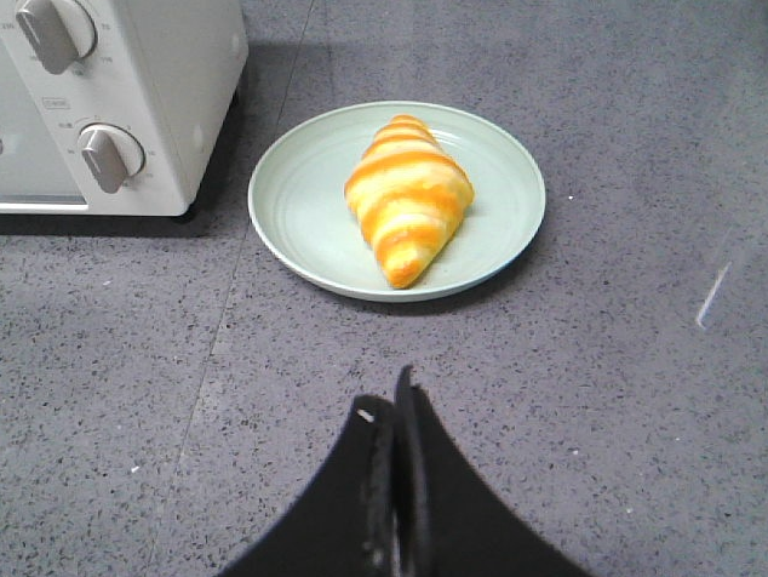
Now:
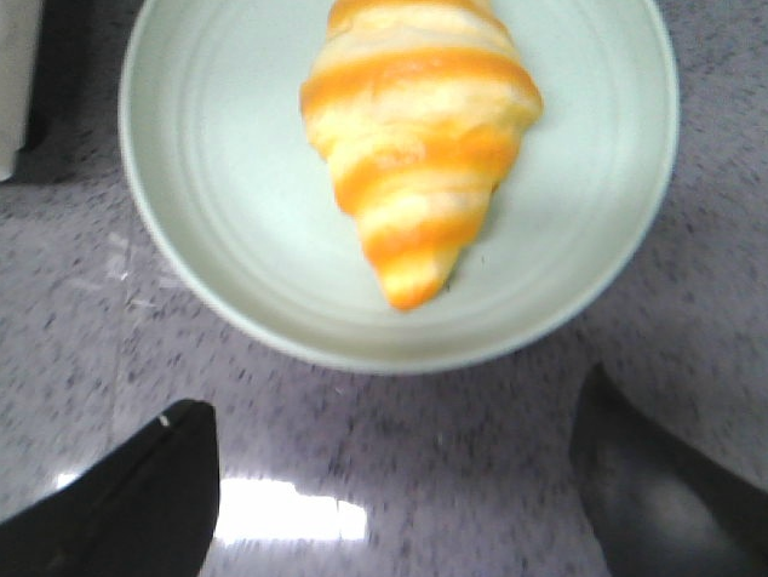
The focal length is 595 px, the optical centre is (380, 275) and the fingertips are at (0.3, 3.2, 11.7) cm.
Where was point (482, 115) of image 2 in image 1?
[440, 180]
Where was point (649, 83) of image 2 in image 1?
[532, 191]
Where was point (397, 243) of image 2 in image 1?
[395, 238]
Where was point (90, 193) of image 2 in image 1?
[216, 242]
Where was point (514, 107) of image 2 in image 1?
[456, 180]
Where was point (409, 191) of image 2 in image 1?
[402, 213]
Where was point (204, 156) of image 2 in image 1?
[285, 224]
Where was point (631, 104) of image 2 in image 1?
[523, 198]
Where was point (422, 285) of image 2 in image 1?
[408, 262]
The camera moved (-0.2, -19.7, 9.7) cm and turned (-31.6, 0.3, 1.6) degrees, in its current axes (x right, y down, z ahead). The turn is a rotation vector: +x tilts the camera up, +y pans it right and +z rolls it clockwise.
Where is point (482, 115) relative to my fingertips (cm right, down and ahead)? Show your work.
Same point in image 1: (440, 180)
Lens distortion: small
Corrected for the turn = (440, 180) rotated by (31.6, -0.3, -1.6) degrees = (445, -238)
Shift in y = -238 - 115 = -353 px
Pixels from centre = -238 - 275 = -513 px
Depth = (focal length * move down - pixels from centre * move ahead) / shift = (595 * (-19.7) - (-513) * 9.7) / (-353) = (-11721.5 - (-4976.1)) / (-353) = -6745.4 / (-353) = 19.1 cm
Right of the camera = (x - centre x) * depth / focal length = (482 - 380) * 19.1 / 595 = 3.3 cm
Down from the camera = (y - centre y) * depth / focal length = (115 - 275) * 19.1 / 595 = -5.1 cm
Offset = (right, down, depth) - fingertips = (3.3, -5.1, 19.1) - (0.3, 3.2, 11.7) = (3.0, -8.3, 7.4) cm
Between the fingers? no
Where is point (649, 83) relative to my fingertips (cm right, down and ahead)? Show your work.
Same point in image 1: (532, 191)
Lens distortion: small
Corrected for the turn = (532, 191) rotated by (31.6, -0.3, -1.6) degrees = (563, -224)
Shift in y = -224 - 83 = -307 px
Pixels from centre = -224 - 275 = -499 px
Depth = (focal length * move down - pixels from centre * move ahead) / shift = (595 * (-19.7) - (-499) * 9.7) / (-307) = (-11721.5 - (-4840.3)) / (-307) = -6881.2 / (-307) = 22.4 cm
Right of the camera = (x - centre x) * depth / focal length = (649 - 380) * 22.4 / 595 = 10.1 cm
Down from the camera = (y - centre y) * depth / focal length = (83 - 275) * 22.4 / 595 = -7.2 cm
Offset = (right, down, depth) - fingertips = (10.1, -7.2, 22.4) - (0.3, 3.2, 11.7) = (9.8, -10.4, 10.7) cm
Between the fingers? no
